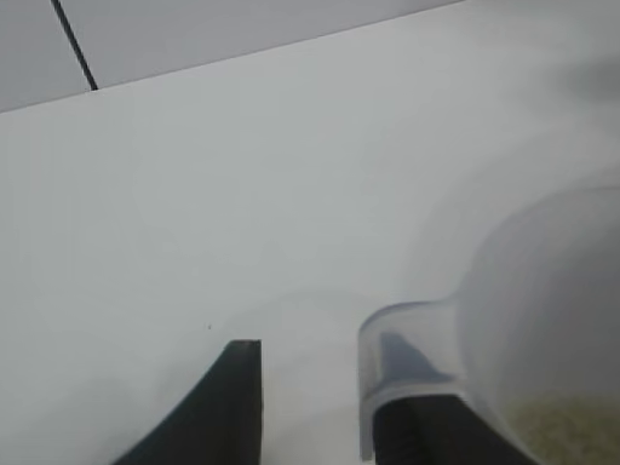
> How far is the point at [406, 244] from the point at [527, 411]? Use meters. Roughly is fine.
approximately 0.08 meters
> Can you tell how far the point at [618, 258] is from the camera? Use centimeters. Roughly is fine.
approximately 21 centimeters
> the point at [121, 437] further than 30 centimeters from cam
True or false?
false
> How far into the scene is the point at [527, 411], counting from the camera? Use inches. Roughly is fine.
approximately 7 inches
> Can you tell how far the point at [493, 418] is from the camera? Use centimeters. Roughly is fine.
approximately 18 centimeters
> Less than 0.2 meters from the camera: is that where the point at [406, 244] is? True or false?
false
